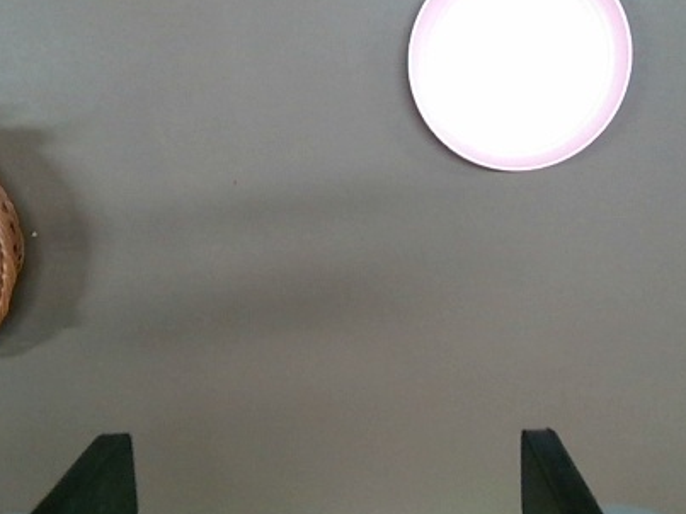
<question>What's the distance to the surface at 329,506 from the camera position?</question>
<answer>0.727 metres or so.</answer>
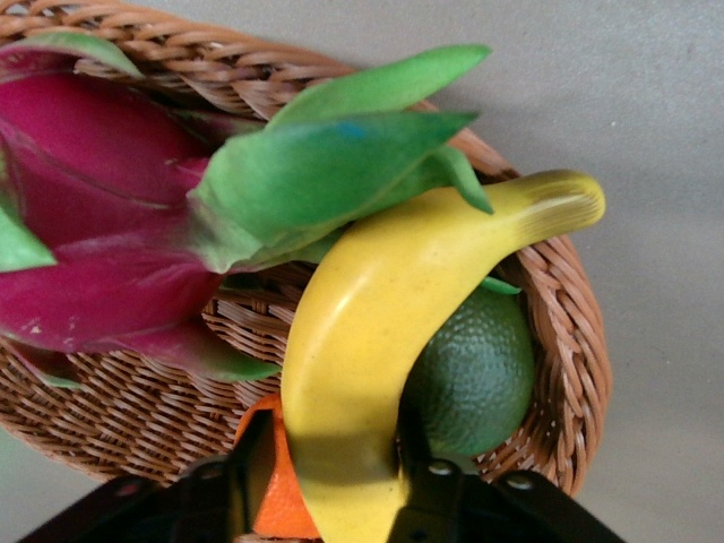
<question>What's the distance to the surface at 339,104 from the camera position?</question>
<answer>0.113 metres or so.</answer>
